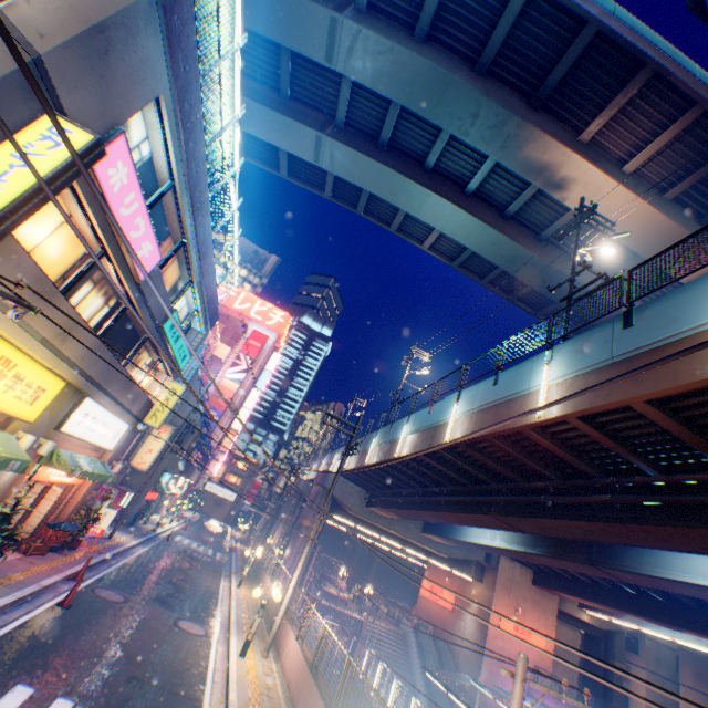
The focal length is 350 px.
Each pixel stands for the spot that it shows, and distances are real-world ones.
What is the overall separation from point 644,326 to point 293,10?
753 inches

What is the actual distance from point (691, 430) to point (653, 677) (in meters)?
51.6

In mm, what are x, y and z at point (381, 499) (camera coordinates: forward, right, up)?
(26750, 2048, -10993)

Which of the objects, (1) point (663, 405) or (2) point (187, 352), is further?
(2) point (187, 352)

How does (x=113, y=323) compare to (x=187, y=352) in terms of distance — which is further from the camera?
(x=187, y=352)

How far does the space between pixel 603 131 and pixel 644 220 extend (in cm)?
483

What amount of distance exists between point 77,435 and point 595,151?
25442 mm

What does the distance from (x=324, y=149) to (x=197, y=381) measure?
21.1 meters

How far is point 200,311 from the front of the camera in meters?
17.9

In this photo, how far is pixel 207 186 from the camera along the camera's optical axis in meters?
12.2

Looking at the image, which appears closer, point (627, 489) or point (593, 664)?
point (627, 489)

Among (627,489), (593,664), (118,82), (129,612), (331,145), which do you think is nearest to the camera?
(118,82)

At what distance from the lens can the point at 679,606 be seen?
2136 centimetres

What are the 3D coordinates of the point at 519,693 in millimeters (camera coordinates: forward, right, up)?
(6688, 3124, -6405)

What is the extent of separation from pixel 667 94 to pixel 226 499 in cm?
7722

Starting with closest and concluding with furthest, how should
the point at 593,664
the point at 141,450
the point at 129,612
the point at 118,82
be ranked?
the point at 118,82 < the point at 129,612 < the point at 141,450 < the point at 593,664

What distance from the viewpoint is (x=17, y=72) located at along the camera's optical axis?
5.29 metres

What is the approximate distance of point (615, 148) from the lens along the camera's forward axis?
55.9 feet

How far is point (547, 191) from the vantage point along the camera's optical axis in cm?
1823

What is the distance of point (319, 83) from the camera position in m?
19.6

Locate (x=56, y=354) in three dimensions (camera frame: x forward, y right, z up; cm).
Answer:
(923, -774, -1)

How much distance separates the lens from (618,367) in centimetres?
842

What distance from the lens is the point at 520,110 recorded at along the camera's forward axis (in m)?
16.3
